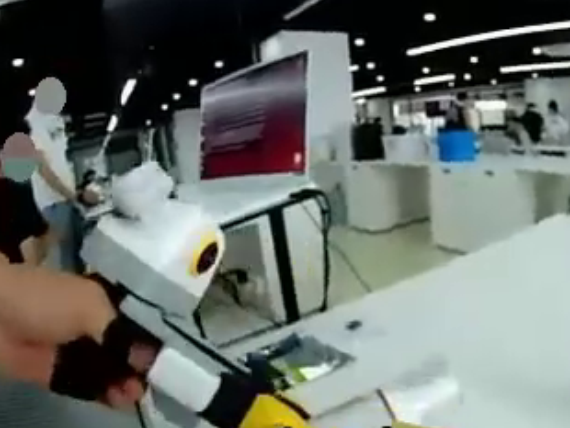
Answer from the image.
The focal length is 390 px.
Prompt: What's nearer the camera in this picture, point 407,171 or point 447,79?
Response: point 407,171

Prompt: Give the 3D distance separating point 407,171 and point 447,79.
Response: 211.3 cm

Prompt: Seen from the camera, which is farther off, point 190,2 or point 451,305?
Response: point 190,2

